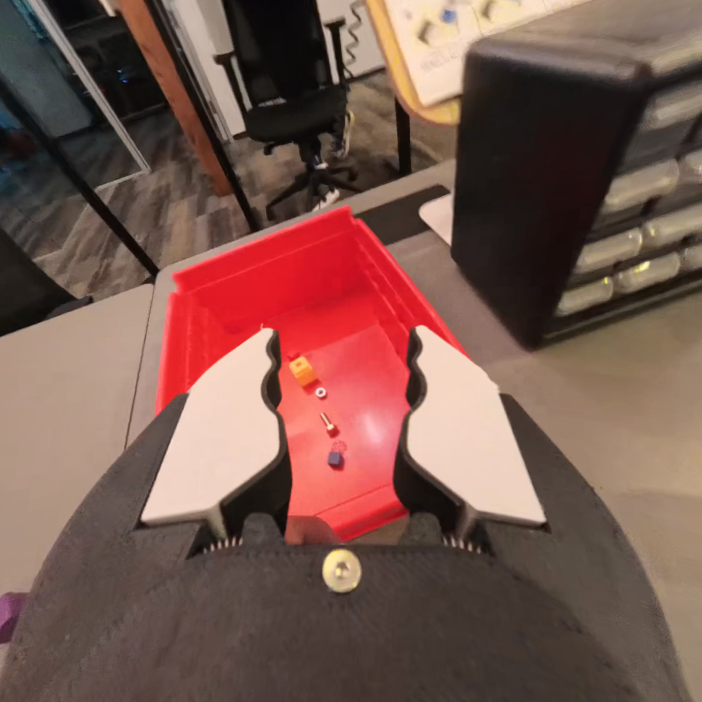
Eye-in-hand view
Operator: Check if the spot at [313, 52] is closer to camera than the spot at [133, 349].
Robot: No.
Operator: Check if the spot at [502, 403] is closer to camera than the spot at [235, 204].
Robot: Yes.
Operator: Check if the spot at [183, 111] is closer to camera than the spot at [669, 492].
Robot: No.
